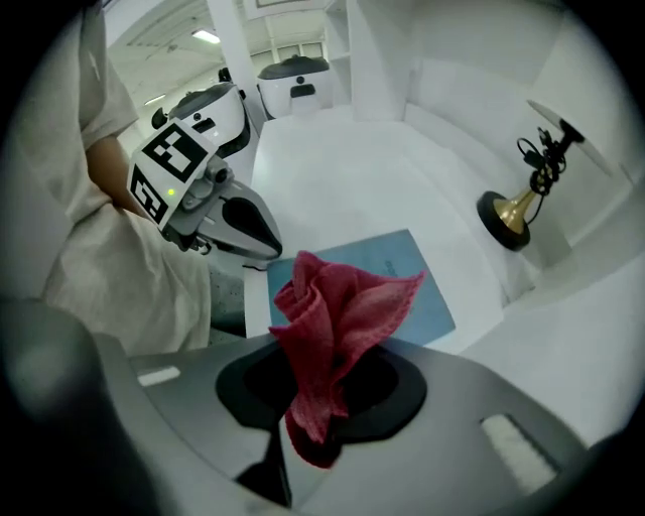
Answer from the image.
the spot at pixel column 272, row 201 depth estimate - 27.7 centimeters
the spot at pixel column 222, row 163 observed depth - 13.2 centimeters
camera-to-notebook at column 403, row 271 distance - 18.4 centimeters
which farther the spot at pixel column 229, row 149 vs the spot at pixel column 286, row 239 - The spot at pixel column 229, row 149
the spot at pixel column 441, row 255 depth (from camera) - 19.8 centimeters
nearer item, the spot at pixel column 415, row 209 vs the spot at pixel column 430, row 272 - The spot at pixel column 430, row 272
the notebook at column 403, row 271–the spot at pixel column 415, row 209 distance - 13.2 centimeters
